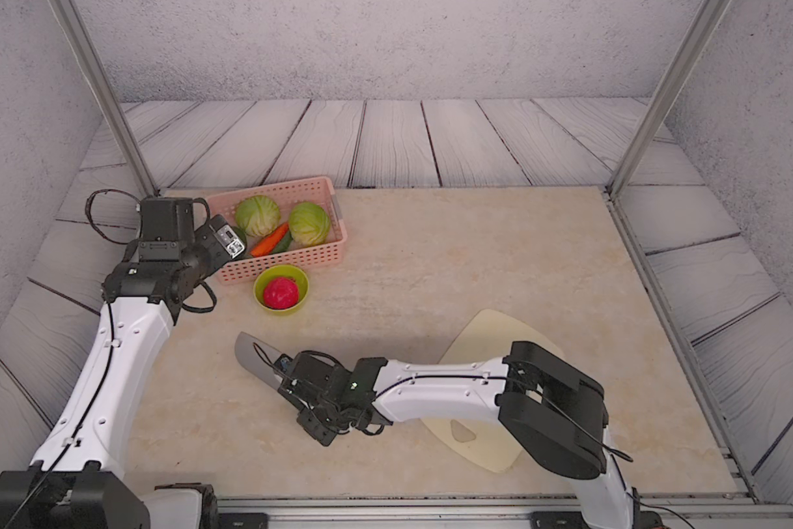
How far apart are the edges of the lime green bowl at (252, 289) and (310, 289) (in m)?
0.12
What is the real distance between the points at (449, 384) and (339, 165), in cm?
75.7
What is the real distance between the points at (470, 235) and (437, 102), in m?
0.31
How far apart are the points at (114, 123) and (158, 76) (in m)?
0.15
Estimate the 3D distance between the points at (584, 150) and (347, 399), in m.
0.89
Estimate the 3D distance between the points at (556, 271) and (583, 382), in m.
0.59
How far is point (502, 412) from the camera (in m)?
0.48
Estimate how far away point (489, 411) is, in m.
0.51
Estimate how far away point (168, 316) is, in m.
0.54
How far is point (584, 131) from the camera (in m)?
1.15
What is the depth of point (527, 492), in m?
0.79
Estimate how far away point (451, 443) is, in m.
0.84
